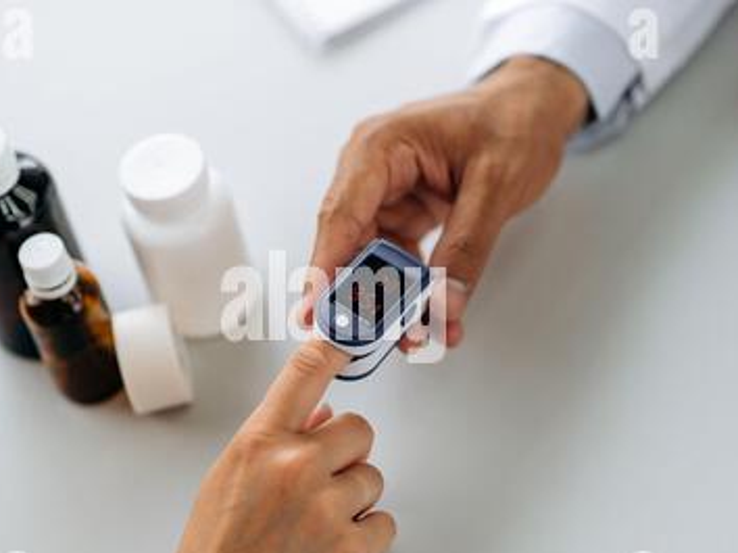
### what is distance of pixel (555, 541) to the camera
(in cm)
88.8 cm, roughly.

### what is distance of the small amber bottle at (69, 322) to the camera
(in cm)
87.6 cm, roughly.

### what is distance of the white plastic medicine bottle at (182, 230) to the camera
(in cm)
88.7 cm, roughly.

